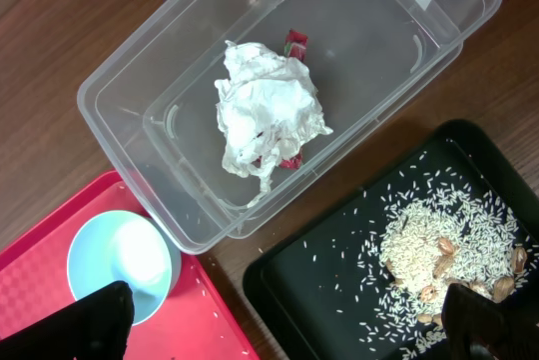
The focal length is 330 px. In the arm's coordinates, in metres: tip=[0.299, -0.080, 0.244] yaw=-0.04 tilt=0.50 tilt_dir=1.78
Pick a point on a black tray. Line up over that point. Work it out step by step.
Black tray: pixel (317, 333)
Going straight down, the gripper lands at: (320, 224)
Gap right in the picture ≈ -0.003 m
Gap up in the picture ≈ -0.117 m
Picture right, in the arm's axes = (cos(yaw), sin(yaw)) = (cos(-0.04), sin(-0.04)) = (0.999, -0.040)
Picture up, in the arm's axes = (-sin(yaw), cos(yaw)) = (0.040, 0.999)
Move = gap right × picture right + gap up × picture up = -0.003 × (0.999, -0.040) + (-0.117) × (0.040, 0.999) = (-0.008, -0.117) m
New position = tip + move = (0.299, -0.080) + (-0.008, -0.117) = (0.291, -0.197) m
Distance to move = √((-0.008)² + (-0.117)²) = 0.117 m
Lined up already (within 0.02 m)? 0.117 ≥ 0.02, so no
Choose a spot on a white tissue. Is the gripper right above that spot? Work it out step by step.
White tissue: pixel (269, 106)
Going straight down, the gripper lands at: (320, 224)
Gap right in the picture ≈ -0.048 m
Gap up in the picture ≈ 0.115 m
Picture right, in the arm's axes = (cos(yaw), sin(yaw)) = (cos(-0.04), sin(-0.04)) = (0.999, -0.040)
Picture up, in the arm's axes = (-sin(yaw), cos(yaw)) = (0.040, 0.999)
Move = gap right × picture right + gap up × picture up = -0.048 × (0.999, -0.040) + 0.115 × (0.040, 0.999) = (-0.043, 0.117) m
New position = tip + move = (0.299, -0.080) + (-0.043, 0.117) = (0.256, 0.037) m
Distance to move = √((-0.043)² + 0.117²) = 0.125 m
Lined up (within 0.02 m)? 0.125 ≥ 0.02, so no
